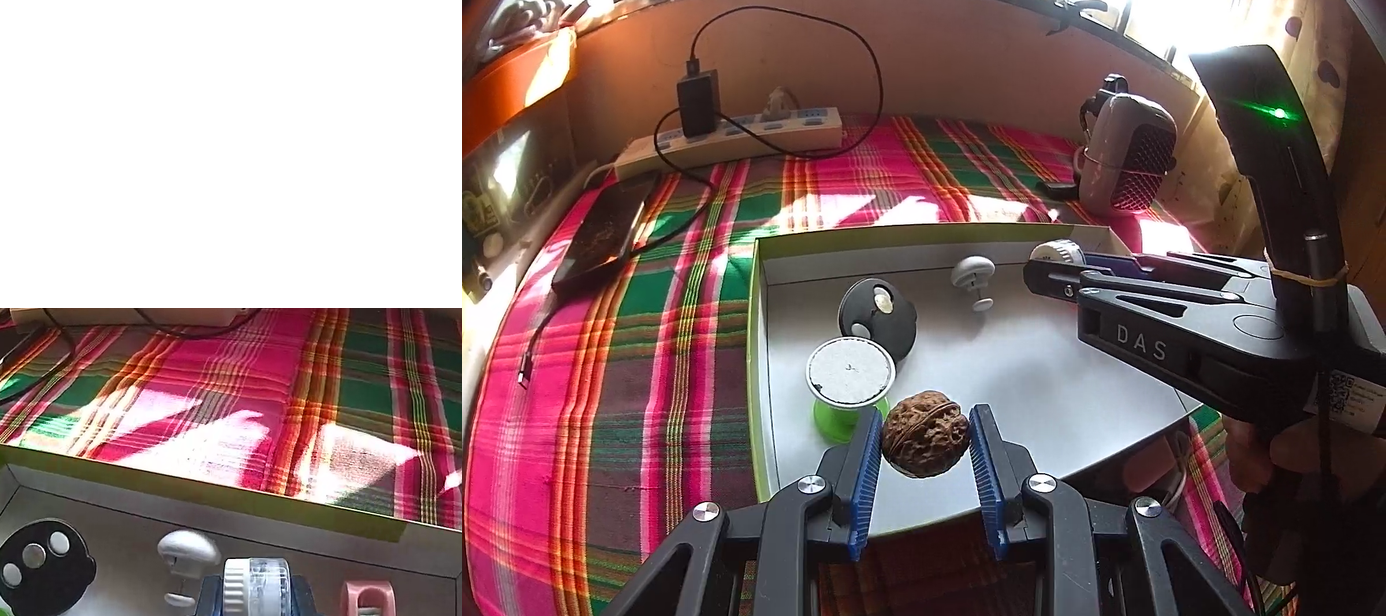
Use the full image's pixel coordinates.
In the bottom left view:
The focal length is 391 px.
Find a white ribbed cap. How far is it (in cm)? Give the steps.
Position in the image: (257, 605)
Edge pixels: (222, 604), (290, 604)
Size in pixels = 290 - 222 = 68 px
True size ≈ 1.9 cm
Depth = focal length · true size / size in pixels = 391 · 1.9 / 68 = 10.9 cm
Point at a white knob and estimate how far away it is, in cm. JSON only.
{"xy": [188, 554], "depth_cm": 14.6}
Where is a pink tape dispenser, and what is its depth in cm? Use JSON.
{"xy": [370, 610], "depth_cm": 13.2}
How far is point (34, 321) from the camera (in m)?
0.337
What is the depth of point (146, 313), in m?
0.313
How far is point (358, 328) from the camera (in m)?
0.314
